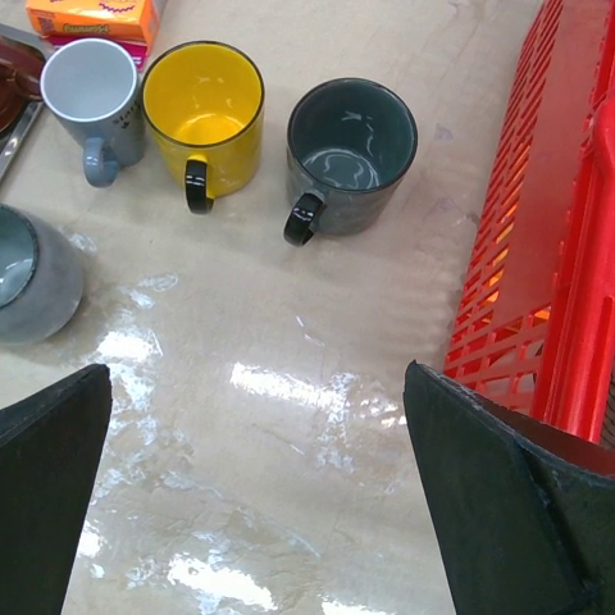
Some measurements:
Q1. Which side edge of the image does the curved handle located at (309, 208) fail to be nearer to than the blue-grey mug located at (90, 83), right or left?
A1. left

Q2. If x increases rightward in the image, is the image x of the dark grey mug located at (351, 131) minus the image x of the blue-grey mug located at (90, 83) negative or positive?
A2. positive

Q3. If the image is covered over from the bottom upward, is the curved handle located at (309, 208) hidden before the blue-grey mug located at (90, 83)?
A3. yes

